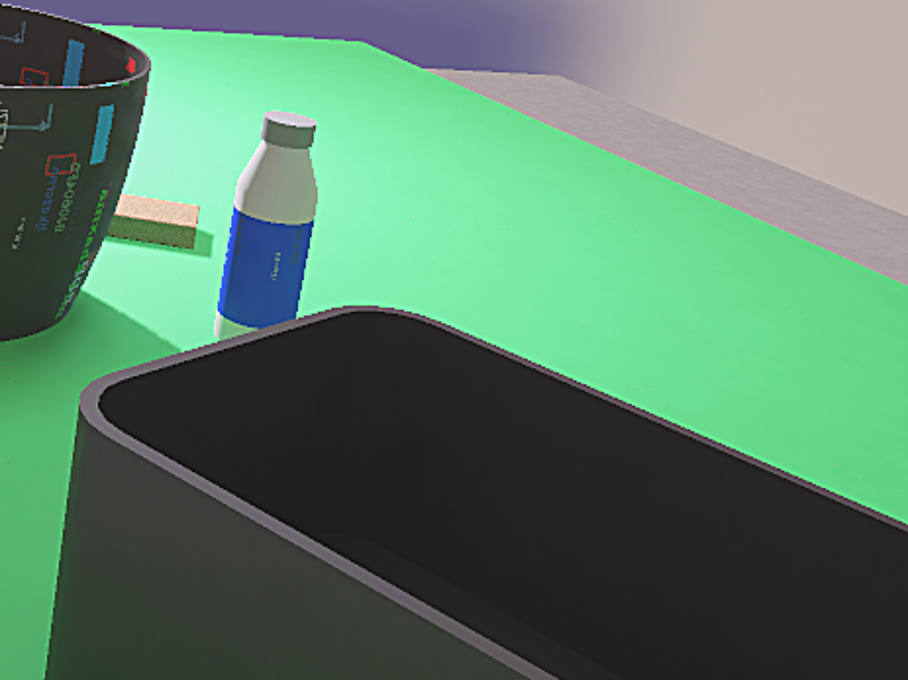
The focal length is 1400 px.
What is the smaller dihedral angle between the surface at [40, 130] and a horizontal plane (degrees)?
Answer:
approx. 87°
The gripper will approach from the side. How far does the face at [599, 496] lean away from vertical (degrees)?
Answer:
approx. 0°
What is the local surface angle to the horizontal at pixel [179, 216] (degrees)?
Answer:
approx. 2°
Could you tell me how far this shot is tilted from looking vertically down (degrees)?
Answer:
approx. 69°
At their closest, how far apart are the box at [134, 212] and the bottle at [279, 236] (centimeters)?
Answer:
approx. 12.1 centimetres
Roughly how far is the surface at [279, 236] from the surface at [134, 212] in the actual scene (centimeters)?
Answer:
approx. 20.2 centimetres
